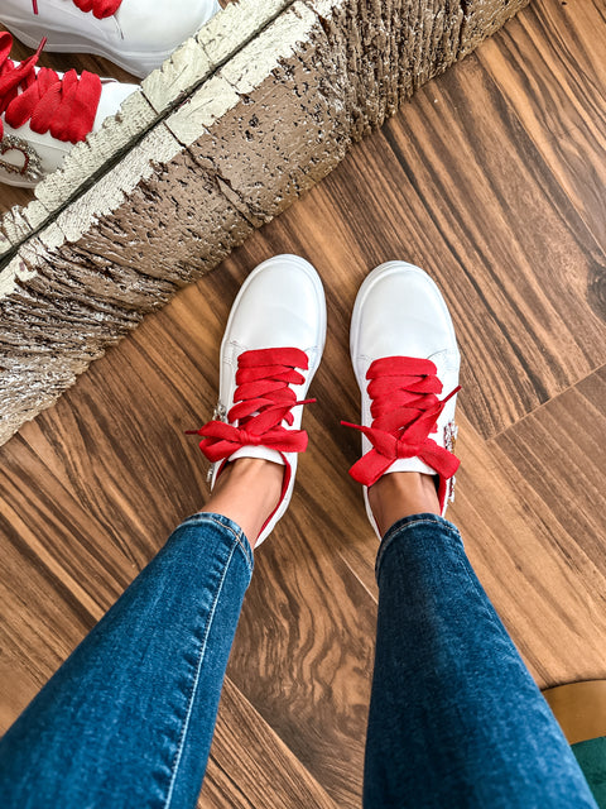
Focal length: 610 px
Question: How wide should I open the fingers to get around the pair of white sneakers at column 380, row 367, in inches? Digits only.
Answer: 8.2

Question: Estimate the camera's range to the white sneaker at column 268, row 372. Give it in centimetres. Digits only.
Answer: 54.8

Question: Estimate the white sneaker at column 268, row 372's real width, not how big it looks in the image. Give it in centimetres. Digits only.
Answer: 8.1

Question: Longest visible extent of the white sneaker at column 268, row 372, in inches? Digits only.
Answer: 10.3

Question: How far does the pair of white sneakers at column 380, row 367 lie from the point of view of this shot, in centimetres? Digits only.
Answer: 54.0

